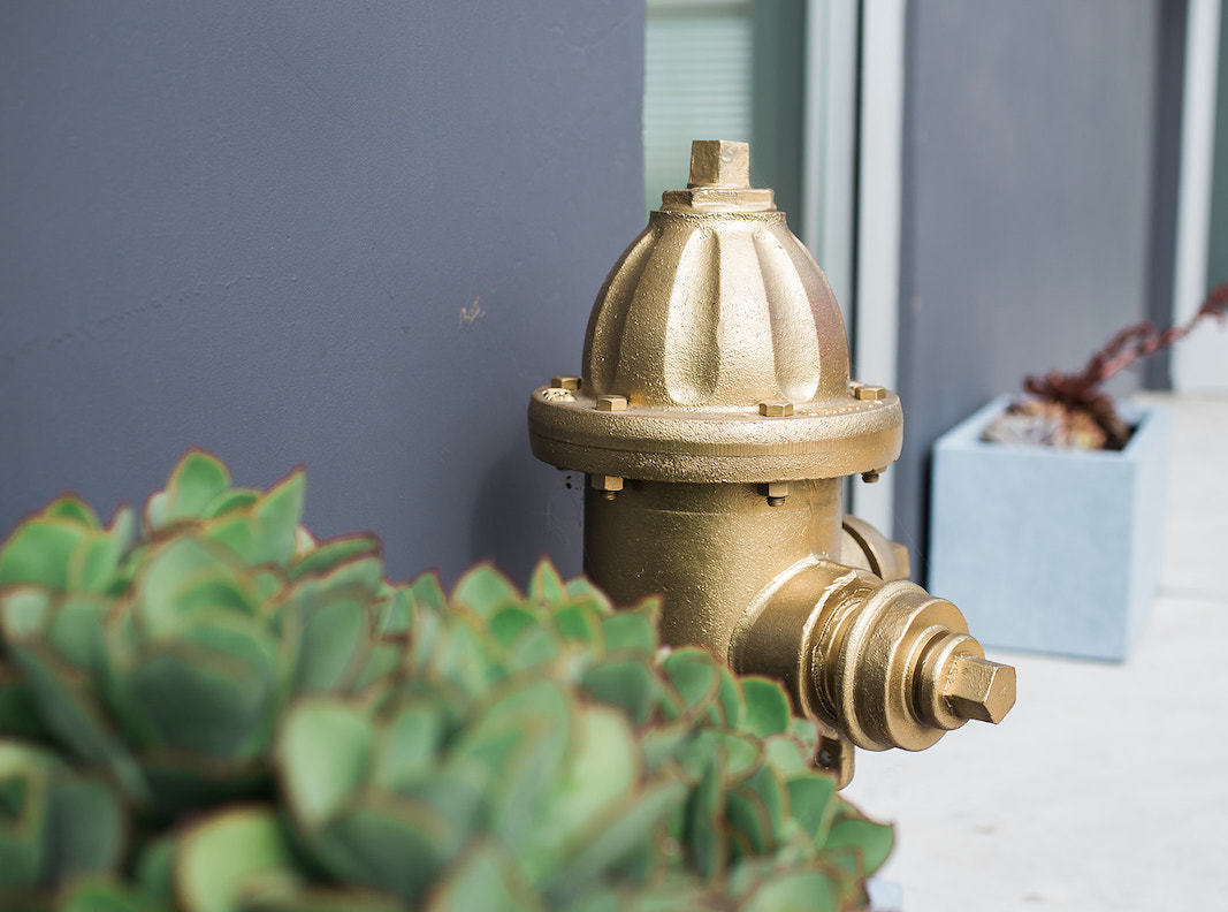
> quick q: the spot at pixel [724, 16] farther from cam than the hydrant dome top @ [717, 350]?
yes
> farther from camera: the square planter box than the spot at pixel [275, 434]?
yes
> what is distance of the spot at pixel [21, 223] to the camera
about 3.8 ft
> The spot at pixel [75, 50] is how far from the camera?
about 3.9 ft
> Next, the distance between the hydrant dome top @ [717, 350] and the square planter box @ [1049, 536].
about 4.5 ft
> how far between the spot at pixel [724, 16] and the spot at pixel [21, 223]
about 4.3 ft
